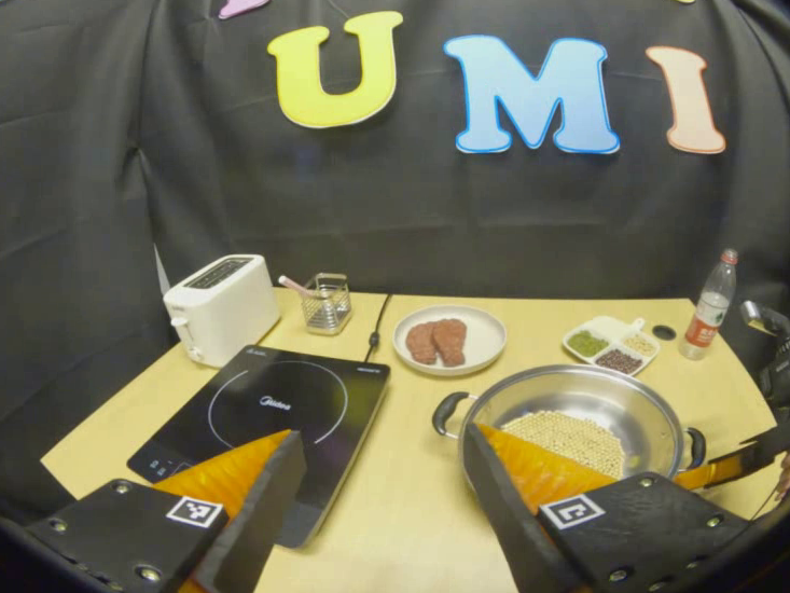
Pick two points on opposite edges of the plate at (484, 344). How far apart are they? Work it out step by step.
True size ≈ 22.1 cm
Edge pixels: (392, 340), (506, 340)
Size in pixels = 506 - 392 = 114 px
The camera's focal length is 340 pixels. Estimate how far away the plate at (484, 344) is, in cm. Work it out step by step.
Distance from the camera = focal length × true size / size in pixels = 340 × 22.1 / 114 = 65.9 cm
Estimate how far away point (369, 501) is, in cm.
32.7
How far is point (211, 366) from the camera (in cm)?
59.7
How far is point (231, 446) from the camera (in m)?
0.36
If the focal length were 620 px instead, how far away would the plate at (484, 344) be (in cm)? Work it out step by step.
Distance from the camera = focal length × true size / size in pixels = 620 × 22.1 / 114 = 120.2 cm
